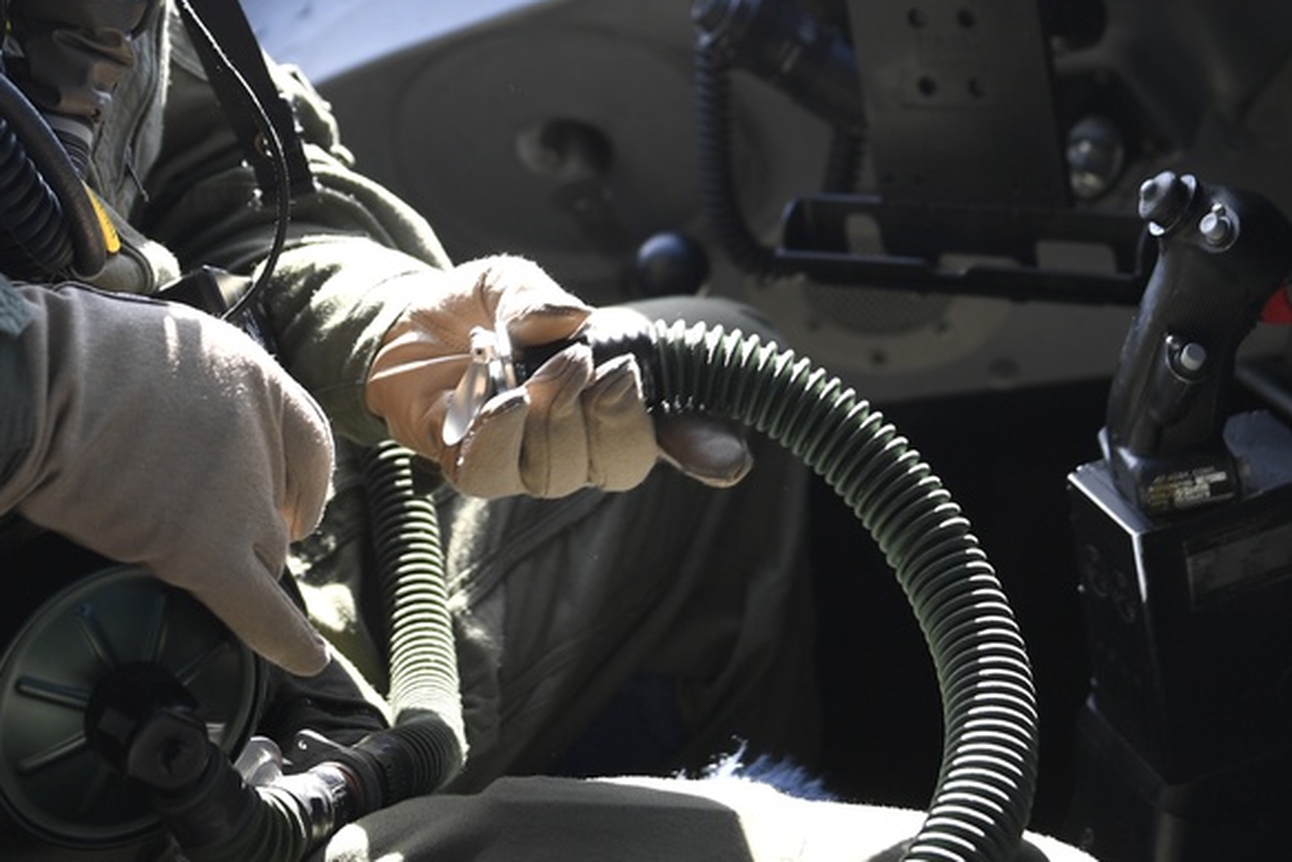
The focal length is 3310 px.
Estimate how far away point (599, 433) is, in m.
1.20
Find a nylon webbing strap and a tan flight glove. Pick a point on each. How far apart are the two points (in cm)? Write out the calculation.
Nylon webbing strap: at (236, 58), depth: about 143.1 cm
Tan flight glove: at (173, 457), depth: about 115.1 cm
Difference across the image: about 14.7 cm
Depth difference = 143.1 - 115.1 = 28.0 cm
Distance = sqrt(difference across the image^2 + depth difference^2) = sqrt(14.7^2 + 28.0^2) = 31.6 cm
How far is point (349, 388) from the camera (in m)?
1.38
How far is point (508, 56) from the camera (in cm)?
183.6
